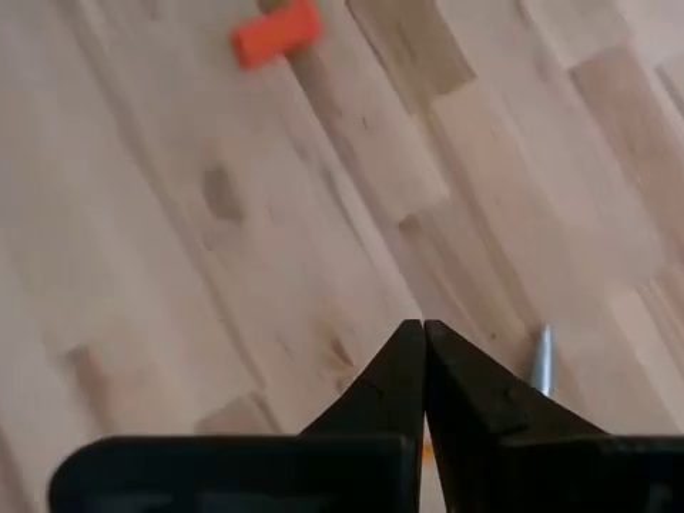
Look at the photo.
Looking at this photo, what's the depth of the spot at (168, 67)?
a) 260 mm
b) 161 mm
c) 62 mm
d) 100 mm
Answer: a
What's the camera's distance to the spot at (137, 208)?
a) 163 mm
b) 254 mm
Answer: b
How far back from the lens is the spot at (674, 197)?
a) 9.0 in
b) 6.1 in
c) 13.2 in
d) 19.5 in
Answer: a
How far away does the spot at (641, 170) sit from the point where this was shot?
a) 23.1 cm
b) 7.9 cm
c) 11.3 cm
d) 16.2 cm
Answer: a
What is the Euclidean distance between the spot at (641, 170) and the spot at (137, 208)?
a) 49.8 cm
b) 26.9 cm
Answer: b
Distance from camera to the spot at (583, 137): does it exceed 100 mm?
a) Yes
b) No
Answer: a
